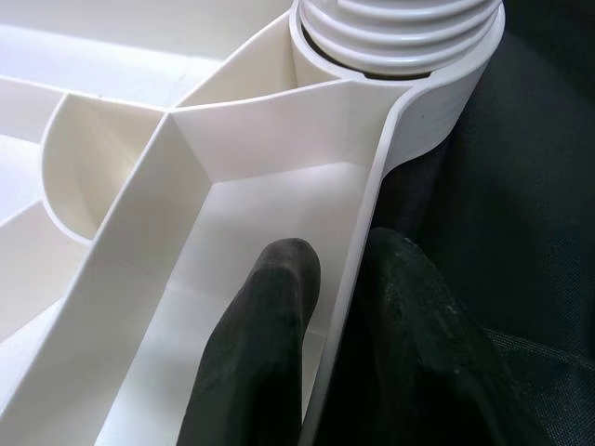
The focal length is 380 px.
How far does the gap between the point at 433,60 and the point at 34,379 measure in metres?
0.122

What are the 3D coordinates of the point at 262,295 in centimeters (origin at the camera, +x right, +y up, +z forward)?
(-0.7, -1.3, 6.6)

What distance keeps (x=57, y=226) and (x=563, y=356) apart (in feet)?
0.470

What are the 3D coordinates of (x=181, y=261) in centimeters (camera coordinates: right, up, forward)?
(-4.2, -1.4, 13.4)

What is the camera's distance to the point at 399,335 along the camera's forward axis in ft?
0.208

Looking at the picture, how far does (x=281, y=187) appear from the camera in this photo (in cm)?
13.9

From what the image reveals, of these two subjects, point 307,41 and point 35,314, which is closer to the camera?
point 307,41

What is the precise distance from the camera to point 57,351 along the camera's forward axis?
0.312 feet

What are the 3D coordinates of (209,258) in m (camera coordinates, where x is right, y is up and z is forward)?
(-0.032, -0.013, 0.132)

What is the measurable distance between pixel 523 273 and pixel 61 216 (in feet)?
0.443

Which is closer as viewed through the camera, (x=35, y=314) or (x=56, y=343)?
(x=56, y=343)

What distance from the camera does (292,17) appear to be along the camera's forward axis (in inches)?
4.32

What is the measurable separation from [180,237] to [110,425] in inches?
2.40

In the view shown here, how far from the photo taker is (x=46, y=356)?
0.092 m

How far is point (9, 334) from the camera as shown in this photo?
0.131m

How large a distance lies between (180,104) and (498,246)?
0.108 meters

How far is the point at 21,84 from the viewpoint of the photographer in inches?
5.50

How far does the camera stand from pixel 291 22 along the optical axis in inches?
4.34

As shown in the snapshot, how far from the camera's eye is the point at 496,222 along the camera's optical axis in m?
0.111

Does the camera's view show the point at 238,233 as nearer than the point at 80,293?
No

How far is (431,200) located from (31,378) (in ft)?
0.387
